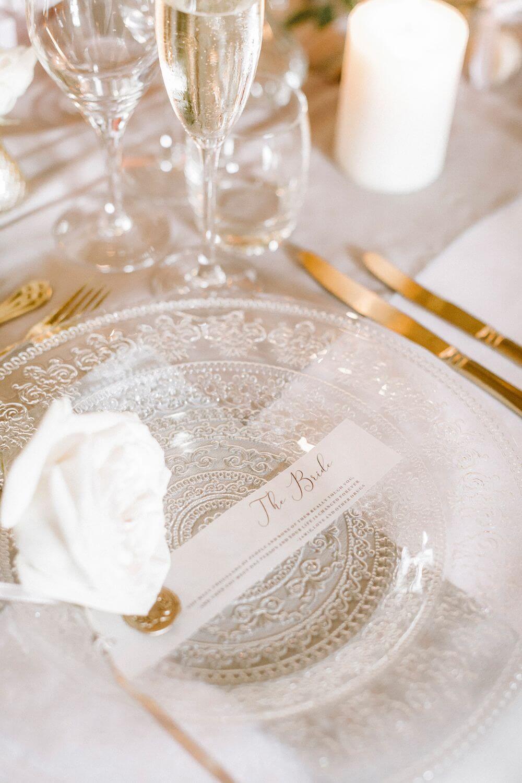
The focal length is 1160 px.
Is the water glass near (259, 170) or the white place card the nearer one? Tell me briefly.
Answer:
The white place card, it seems.
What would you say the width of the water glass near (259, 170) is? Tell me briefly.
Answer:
Something like 2.9 in.
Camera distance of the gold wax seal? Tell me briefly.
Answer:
19.4 in.
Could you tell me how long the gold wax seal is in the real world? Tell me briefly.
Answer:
About 0.9 in, I think.
